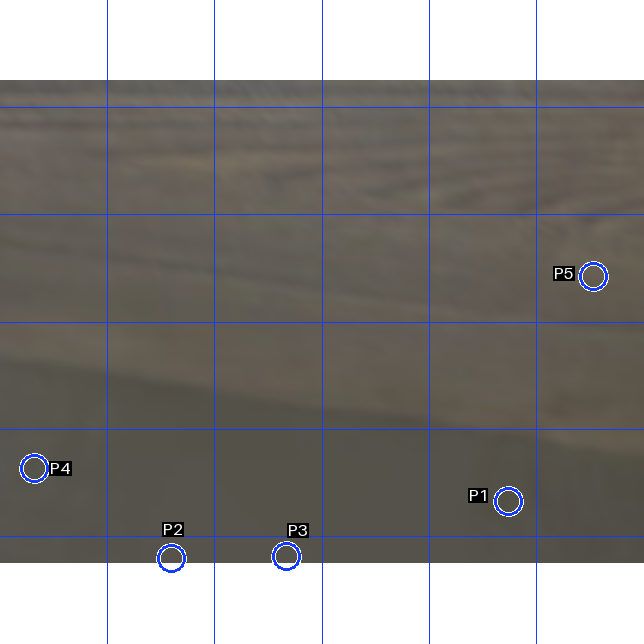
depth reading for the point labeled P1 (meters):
0.583
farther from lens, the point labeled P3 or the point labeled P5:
point labeled P3
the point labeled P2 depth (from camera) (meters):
0.588
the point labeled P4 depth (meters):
0.633
